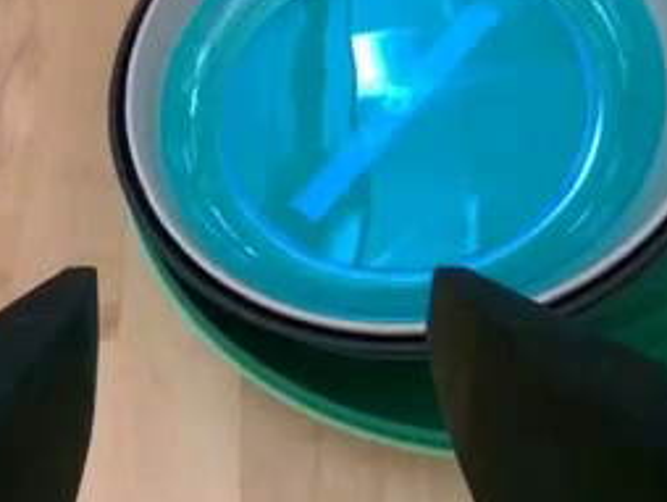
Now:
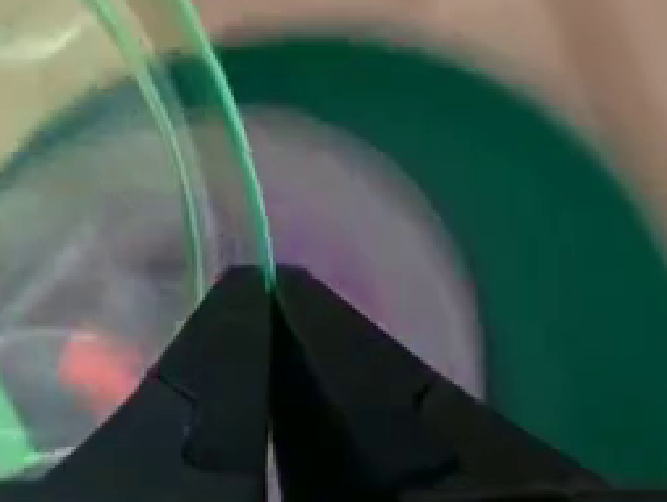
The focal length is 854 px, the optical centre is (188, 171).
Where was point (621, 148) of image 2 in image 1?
out of view
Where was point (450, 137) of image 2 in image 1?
out of view
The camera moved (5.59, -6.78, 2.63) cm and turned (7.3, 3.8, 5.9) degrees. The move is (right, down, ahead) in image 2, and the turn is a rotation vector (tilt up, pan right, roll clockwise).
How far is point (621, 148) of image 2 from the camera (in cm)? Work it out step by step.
In image 1: out of view, so can't triangulate
Depth by eye ≈ 31.6 cm
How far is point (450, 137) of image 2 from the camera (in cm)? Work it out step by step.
In image 1: out of view, so can't triangulate
Depth by eye ≈ 28.6 cm
